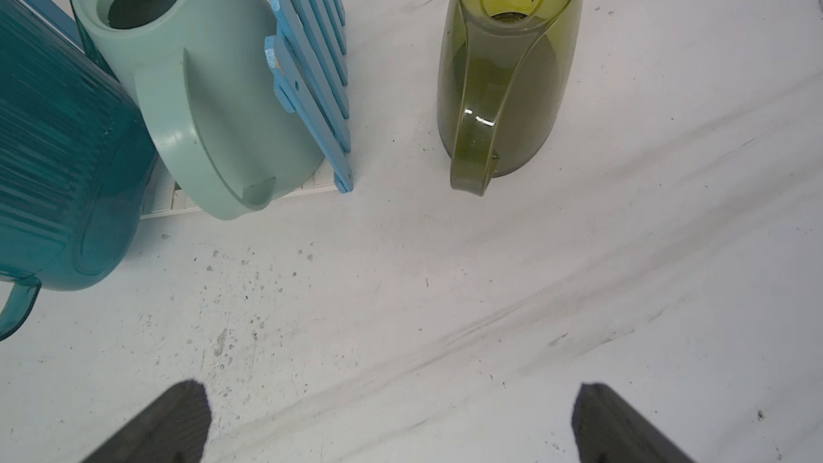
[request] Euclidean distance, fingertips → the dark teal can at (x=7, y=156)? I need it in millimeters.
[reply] 278 millimeters
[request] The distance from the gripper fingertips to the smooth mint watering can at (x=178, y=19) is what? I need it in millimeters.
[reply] 211 millimeters
